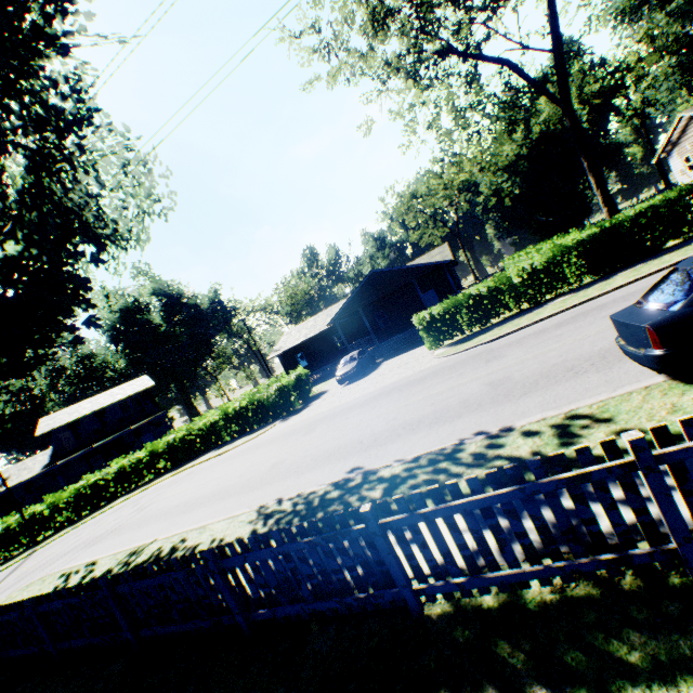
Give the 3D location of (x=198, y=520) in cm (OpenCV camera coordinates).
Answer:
(-457, 538, 1072)

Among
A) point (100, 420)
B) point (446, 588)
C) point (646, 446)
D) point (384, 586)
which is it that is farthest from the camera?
point (100, 420)

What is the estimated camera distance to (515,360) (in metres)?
10.6

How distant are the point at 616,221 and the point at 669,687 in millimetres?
18100

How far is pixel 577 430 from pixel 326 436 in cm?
882

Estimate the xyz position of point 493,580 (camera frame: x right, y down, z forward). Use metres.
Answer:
(1.44, 2.30, 3.40)

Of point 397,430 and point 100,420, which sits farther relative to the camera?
point 100,420

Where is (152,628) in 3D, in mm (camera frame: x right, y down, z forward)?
(-3068, 4452, 5469)

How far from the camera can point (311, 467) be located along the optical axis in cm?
1030

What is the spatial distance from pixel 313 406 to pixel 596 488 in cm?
1863

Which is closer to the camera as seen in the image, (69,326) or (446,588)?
(446,588)

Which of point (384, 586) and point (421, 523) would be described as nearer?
point (384, 586)

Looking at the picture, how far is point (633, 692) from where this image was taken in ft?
7.71

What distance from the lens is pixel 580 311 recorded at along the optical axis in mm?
12375

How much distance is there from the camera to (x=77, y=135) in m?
8.37

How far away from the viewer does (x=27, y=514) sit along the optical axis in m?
22.6

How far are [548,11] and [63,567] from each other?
1236 inches

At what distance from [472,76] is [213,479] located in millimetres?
25116

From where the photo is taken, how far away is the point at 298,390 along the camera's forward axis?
25453mm

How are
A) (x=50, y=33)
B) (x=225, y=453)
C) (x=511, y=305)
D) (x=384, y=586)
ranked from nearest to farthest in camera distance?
(x=384, y=586) → (x=50, y=33) → (x=511, y=305) → (x=225, y=453)

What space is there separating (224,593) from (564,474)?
14.7 ft

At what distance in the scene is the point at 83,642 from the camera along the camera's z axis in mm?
6215

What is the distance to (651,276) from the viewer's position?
12.3 metres
